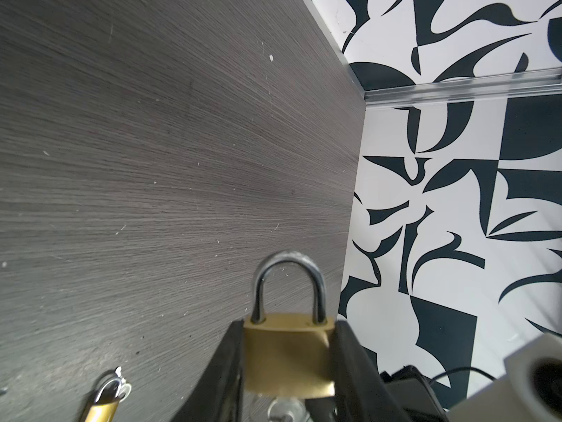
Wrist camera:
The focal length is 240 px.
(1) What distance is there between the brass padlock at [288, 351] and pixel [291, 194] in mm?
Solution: approximately 304 mm
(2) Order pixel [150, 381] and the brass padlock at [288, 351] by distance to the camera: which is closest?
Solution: the brass padlock at [288, 351]
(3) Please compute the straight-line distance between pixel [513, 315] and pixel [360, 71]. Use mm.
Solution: approximately 601 mm
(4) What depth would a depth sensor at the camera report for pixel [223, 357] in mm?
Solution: approximately 74 mm
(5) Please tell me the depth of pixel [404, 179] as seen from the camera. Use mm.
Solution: approximately 609 mm
